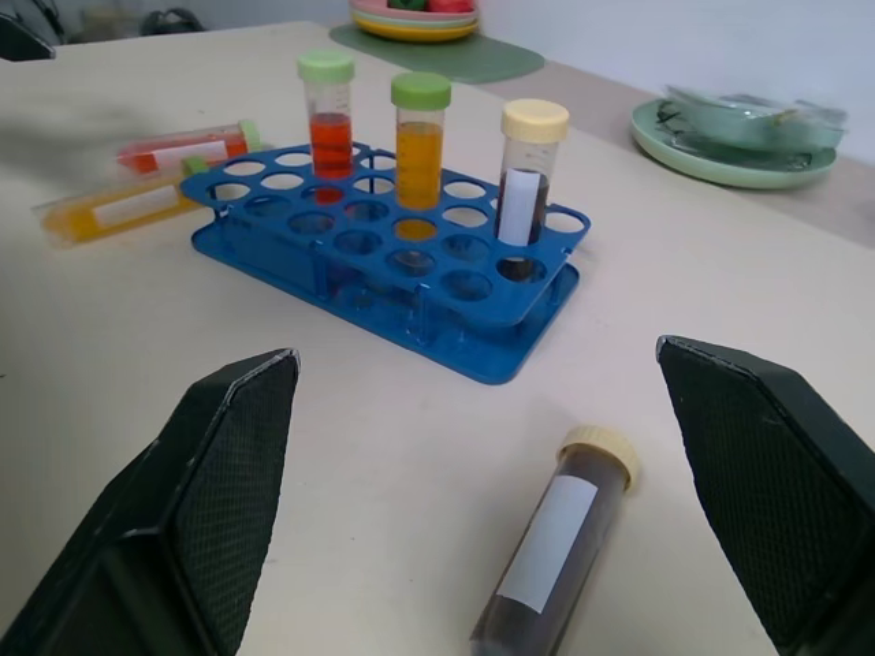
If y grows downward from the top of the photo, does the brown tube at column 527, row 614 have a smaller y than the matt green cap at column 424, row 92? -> No.
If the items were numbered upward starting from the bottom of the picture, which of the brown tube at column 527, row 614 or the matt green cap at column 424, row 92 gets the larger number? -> The matt green cap.
